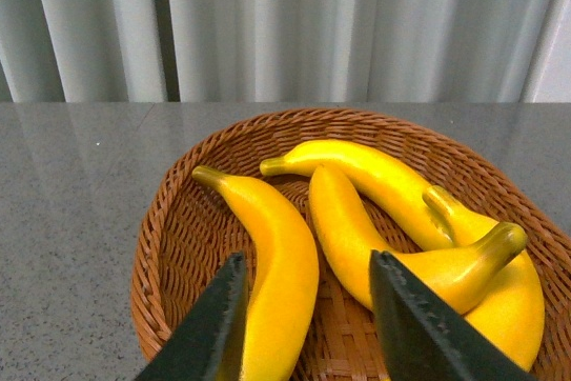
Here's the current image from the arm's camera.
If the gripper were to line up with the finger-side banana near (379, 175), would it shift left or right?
right
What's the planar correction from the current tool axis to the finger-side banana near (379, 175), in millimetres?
right 93 mm, then down 114 mm
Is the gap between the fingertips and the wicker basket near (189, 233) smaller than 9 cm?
nope
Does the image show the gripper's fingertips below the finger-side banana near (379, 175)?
yep
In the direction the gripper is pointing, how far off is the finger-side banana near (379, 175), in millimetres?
~229 mm
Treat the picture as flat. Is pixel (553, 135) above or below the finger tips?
above
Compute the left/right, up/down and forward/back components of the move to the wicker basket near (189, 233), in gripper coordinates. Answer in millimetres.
left 59 mm, then down 125 mm, then forward 164 mm
